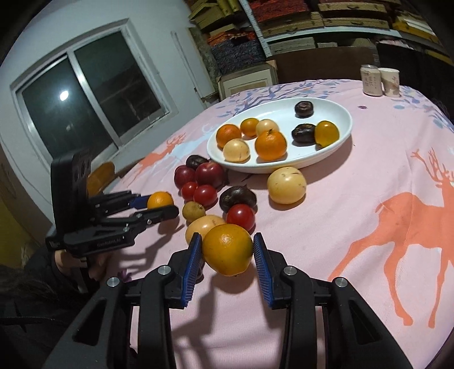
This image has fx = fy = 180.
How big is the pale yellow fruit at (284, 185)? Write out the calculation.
Physical size: about 4.2 cm
Edge pixels: (267, 189), (306, 181)
Apparent size = sqrt((306 - 267)^2 + (189 - 181)^2) = 40 px
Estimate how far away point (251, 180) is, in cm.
23.5
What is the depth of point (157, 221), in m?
0.183
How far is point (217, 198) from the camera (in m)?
0.234
